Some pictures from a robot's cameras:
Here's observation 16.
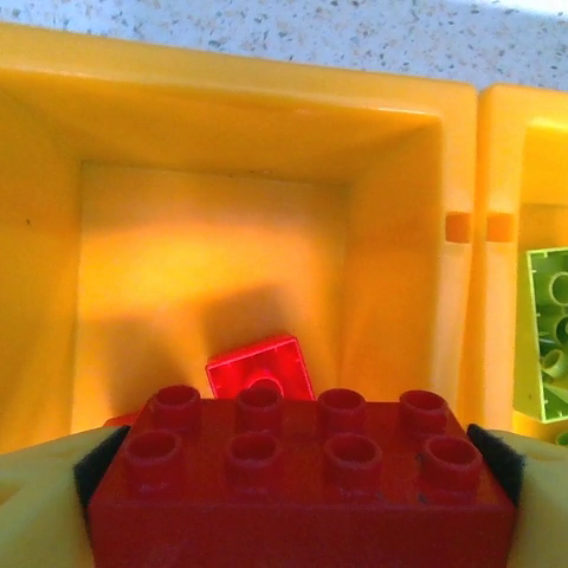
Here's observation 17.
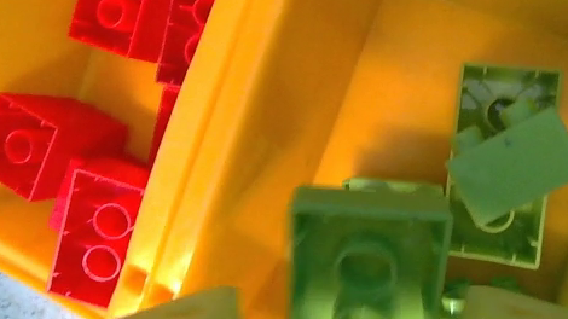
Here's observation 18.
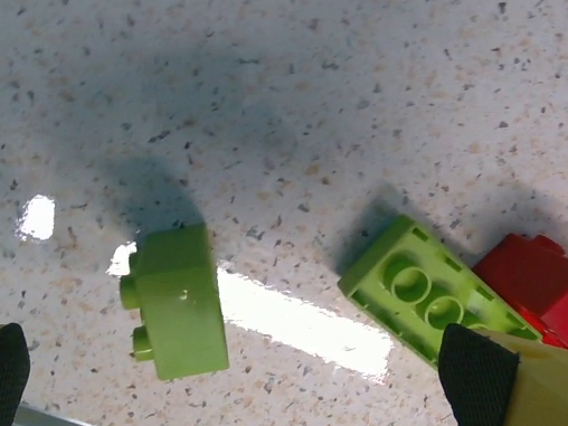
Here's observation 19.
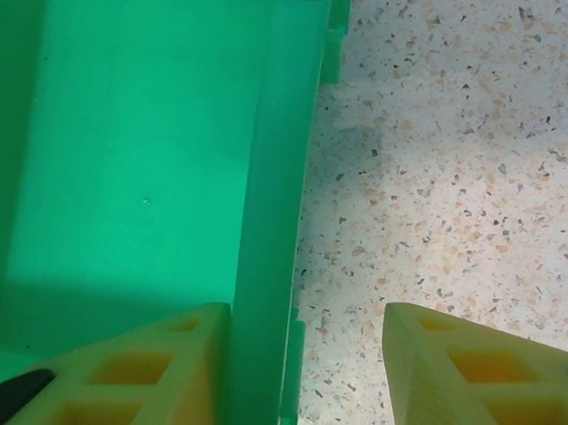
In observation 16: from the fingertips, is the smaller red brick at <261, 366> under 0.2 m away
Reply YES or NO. YES
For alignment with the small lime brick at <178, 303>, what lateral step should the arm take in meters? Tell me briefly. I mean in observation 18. 0.014 m left or so.
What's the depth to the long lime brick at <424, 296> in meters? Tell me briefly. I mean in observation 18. 0.135 m.
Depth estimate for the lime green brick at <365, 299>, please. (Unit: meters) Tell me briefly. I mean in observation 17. 0.095 m from the camera.
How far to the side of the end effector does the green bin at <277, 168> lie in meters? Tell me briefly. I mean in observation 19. About 0.005 m left, I think.
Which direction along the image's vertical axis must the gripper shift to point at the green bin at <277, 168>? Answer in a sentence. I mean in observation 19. Shift up.
